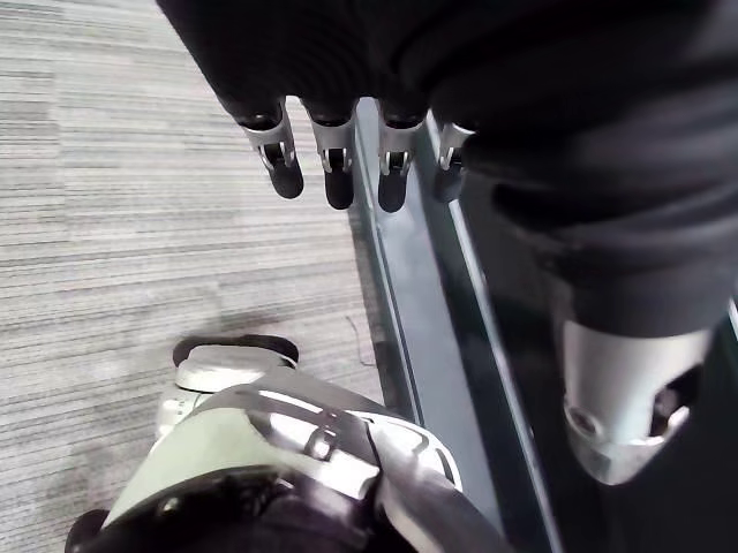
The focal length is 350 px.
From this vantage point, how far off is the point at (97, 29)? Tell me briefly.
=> Looks like 62.4 cm.
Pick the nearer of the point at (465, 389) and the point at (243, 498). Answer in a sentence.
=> The point at (243, 498) is closer.
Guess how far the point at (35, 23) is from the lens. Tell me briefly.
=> Around 58.6 cm.
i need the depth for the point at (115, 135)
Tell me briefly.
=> About 59.6 cm from the camera.
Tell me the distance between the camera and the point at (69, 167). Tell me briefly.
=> Roughly 55.9 cm from the viewpoint.
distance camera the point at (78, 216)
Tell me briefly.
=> Maybe 54.9 cm.
